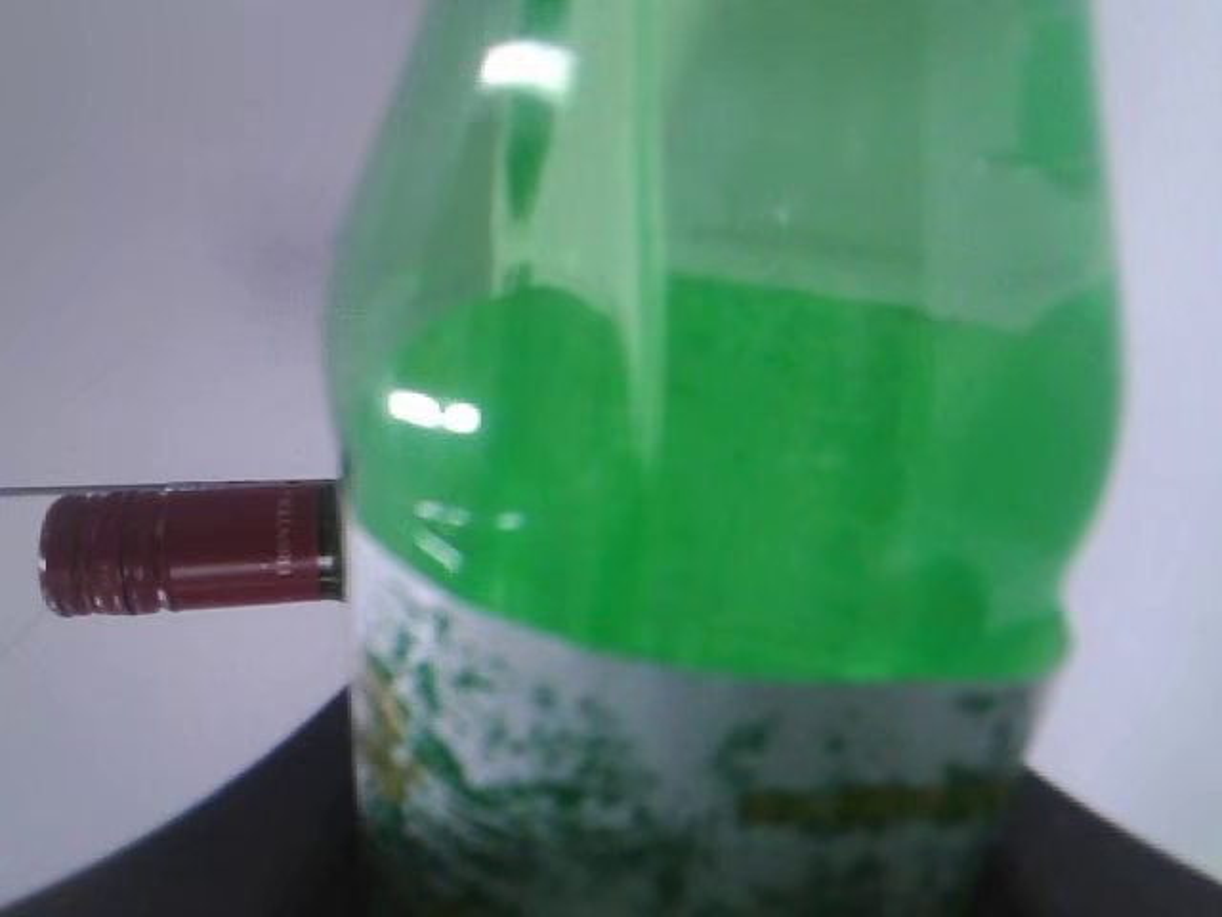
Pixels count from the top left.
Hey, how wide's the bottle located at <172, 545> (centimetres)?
The bottle located at <172, 545> measures 2.8 cm across.

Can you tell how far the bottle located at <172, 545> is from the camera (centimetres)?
Along the camera's viewing axis, the bottle located at <172, 545> is 20.7 cm out.

